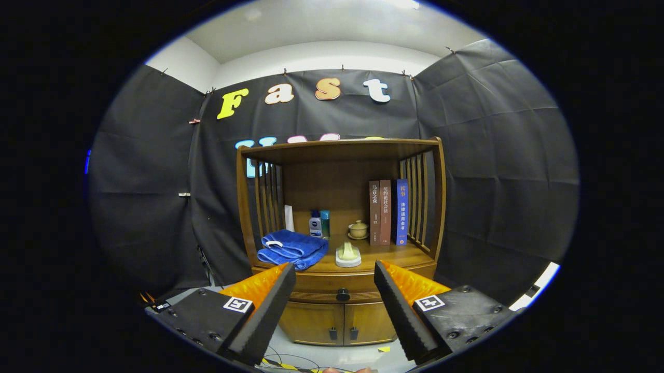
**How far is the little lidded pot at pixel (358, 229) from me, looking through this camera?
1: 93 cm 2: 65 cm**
2

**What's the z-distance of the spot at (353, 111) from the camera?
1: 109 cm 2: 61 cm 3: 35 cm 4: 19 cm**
1

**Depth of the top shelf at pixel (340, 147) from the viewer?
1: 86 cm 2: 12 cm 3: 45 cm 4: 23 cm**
3

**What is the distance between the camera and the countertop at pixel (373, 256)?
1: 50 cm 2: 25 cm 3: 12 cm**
1

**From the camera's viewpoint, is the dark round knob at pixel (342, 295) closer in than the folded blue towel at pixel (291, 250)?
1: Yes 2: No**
1

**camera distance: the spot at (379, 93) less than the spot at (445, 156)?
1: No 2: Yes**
1

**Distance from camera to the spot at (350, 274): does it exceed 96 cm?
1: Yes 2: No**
2

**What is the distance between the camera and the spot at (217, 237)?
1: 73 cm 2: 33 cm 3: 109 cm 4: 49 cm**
3

